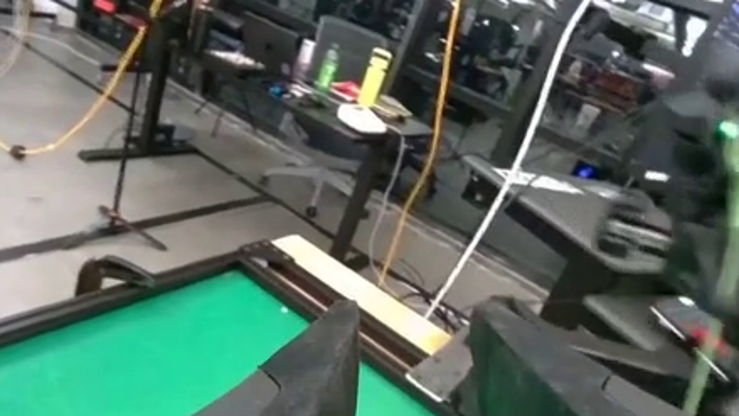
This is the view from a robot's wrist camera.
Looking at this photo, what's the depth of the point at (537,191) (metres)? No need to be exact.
The point at (537,191) sits about 1.18 metres away.

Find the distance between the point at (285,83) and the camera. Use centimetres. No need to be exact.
Around 241 centimetres.

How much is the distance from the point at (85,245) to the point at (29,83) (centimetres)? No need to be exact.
Approximately 201 centimetres.

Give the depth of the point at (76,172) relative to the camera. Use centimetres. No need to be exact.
The camera is 272 centimetres from the point at (76,172).

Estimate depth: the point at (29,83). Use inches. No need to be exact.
Approximately 141 inches.

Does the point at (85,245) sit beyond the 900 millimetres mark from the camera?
yes

